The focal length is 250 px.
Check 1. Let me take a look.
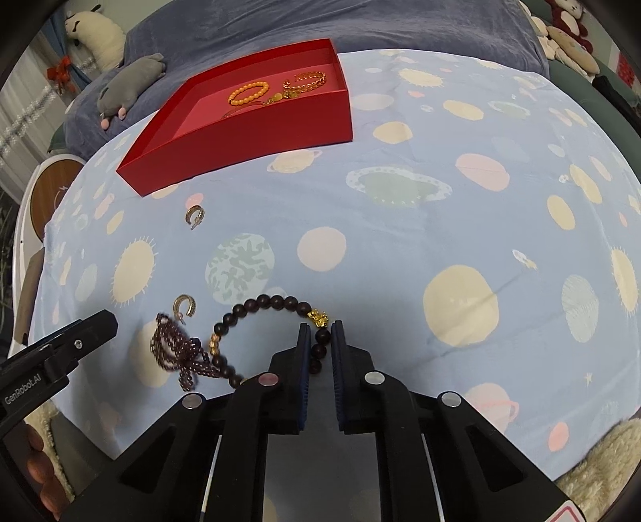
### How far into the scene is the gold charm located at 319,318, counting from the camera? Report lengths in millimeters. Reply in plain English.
Looks like 127 millimeters.

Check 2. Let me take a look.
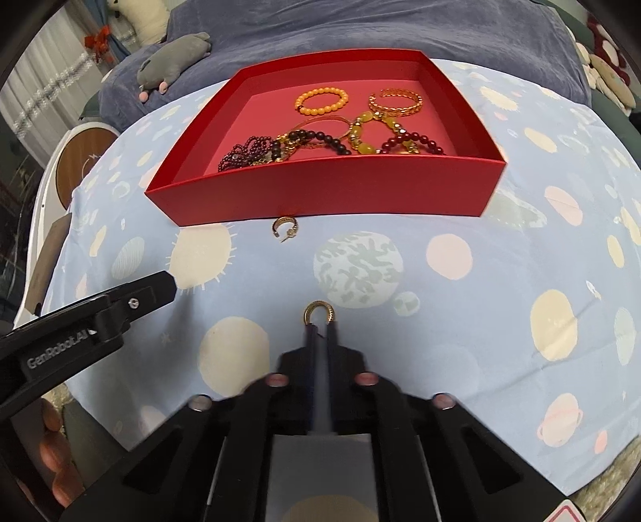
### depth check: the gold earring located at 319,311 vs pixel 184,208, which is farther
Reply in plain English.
Pixel 184,208 is more distant.

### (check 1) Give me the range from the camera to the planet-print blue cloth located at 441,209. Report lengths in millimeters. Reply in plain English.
I'd estimate 146 millimeters.

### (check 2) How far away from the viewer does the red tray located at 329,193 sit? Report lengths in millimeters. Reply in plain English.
Looks like 145 millimeters.

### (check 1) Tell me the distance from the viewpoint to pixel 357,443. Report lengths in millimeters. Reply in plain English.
It's roughly 99 millimeters from the lens.

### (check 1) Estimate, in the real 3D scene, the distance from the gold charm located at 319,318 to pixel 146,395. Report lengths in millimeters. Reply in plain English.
It comes to 136 millimeters.

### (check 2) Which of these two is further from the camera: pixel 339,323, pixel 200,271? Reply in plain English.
Pixel 200,271 is further away.

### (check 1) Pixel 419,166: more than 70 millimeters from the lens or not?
yes

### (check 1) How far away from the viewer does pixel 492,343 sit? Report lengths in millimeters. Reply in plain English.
106 millimeters.

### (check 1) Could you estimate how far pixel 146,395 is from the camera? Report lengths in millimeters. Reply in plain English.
The camera is 124 millimeters from pixel 146,395.

